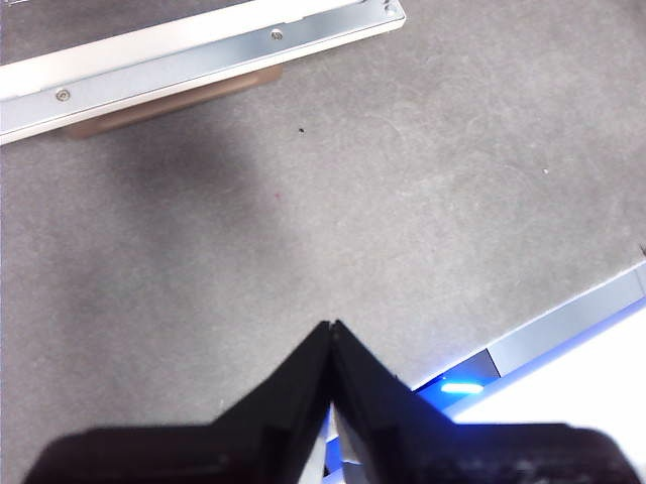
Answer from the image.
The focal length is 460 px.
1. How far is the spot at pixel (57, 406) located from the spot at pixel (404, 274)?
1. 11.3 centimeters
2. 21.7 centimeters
2
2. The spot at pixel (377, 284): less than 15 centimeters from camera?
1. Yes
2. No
2
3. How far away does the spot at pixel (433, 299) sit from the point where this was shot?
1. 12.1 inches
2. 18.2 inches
1
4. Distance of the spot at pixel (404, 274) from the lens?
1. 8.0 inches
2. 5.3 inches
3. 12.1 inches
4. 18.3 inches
3
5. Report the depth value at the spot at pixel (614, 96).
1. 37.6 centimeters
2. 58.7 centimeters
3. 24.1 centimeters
1
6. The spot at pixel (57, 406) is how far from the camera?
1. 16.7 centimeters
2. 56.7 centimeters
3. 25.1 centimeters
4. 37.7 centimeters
3
